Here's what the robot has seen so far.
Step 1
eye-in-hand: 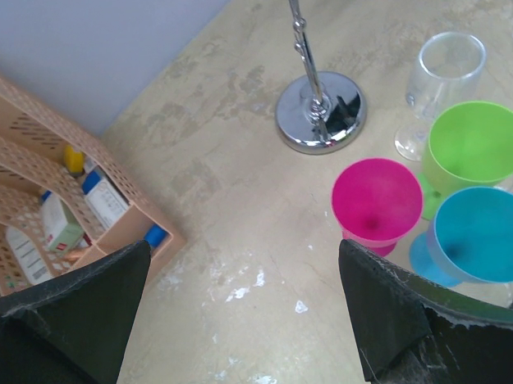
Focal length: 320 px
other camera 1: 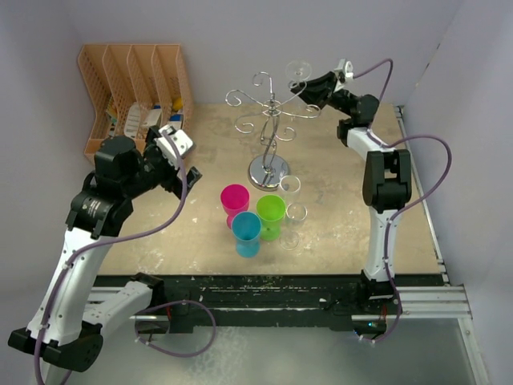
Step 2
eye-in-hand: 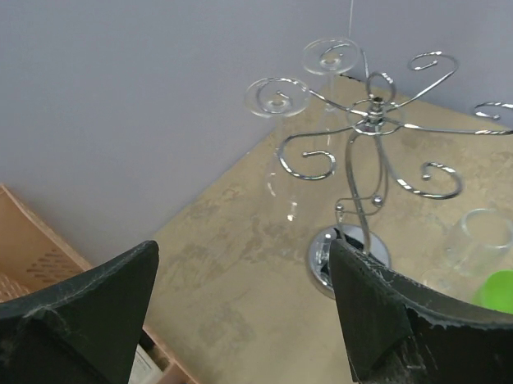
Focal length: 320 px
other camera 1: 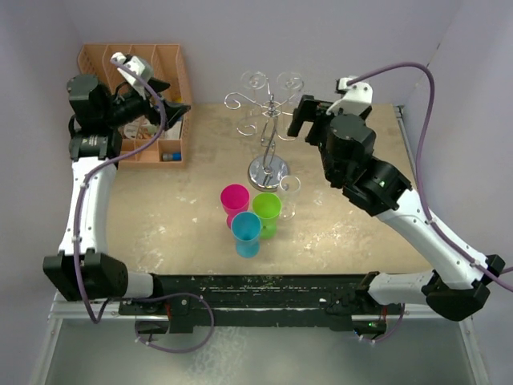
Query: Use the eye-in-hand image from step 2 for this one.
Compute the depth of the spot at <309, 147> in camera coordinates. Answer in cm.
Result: 76.9 cm
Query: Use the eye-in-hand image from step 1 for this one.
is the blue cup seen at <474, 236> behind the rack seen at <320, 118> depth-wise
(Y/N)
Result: N
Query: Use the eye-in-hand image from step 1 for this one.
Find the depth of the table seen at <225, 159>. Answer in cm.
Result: 55.4 cm
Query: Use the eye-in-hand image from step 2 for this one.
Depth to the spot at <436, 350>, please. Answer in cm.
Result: 6.0 cm
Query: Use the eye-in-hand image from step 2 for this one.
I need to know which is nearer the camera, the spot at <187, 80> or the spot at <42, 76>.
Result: The spot at <42, 76>
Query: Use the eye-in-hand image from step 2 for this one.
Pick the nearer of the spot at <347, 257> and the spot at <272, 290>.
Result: The spot at <347, 257>
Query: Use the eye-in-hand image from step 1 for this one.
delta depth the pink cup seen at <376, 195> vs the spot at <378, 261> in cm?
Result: 25.4 cm
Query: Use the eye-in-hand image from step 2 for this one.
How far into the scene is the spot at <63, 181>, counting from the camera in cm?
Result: 47.5 cm
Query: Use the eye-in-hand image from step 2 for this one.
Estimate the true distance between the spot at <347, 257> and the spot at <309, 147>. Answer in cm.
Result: 66.7 cm
